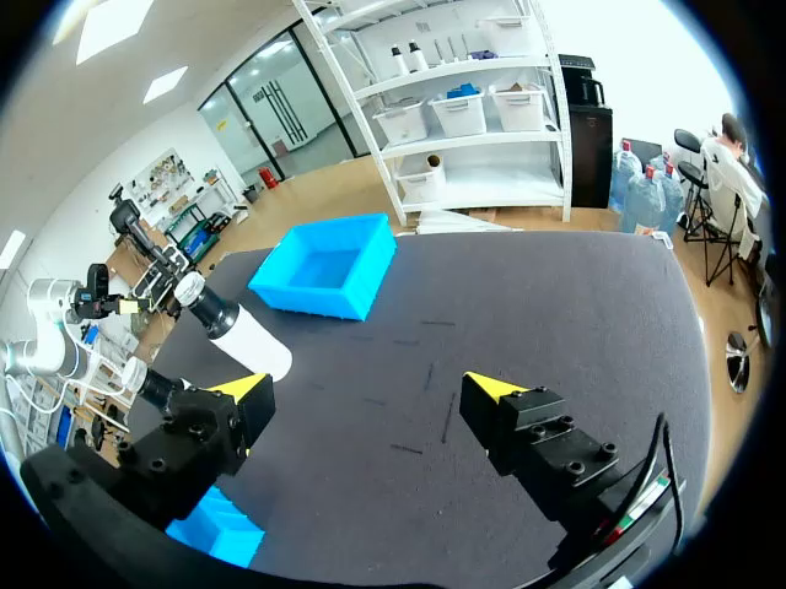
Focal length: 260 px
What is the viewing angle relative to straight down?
around 44°
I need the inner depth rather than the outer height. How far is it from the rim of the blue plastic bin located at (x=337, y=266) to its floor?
around 67 mm
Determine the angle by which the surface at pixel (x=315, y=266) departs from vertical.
around 88°
